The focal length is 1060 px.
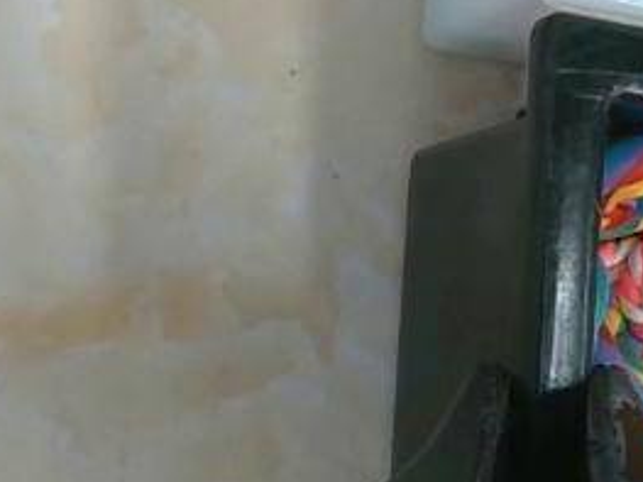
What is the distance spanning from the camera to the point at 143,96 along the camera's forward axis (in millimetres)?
197

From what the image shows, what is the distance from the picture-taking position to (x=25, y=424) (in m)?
0.191

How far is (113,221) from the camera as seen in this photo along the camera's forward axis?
0.195m

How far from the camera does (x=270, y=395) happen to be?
0.201m

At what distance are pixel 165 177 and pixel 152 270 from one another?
0.017 meters

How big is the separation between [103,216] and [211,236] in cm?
1.8

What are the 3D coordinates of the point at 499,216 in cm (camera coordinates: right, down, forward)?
(2.4, -0.3, 14.0)

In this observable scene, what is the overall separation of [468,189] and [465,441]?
0.056 metres

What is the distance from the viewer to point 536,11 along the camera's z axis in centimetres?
13.7

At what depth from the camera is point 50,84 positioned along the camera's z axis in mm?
193

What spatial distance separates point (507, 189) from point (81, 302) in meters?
0.087

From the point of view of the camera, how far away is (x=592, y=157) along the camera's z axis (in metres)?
0.130

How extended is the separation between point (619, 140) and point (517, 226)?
3.0cm

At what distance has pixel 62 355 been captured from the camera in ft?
0.632

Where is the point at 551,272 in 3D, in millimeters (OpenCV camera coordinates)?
(28, 4, 128)

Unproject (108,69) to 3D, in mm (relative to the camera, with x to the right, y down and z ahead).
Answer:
(-35, -30, 195)

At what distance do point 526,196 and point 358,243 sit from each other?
0.078m

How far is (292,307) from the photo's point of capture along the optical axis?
20.2cm
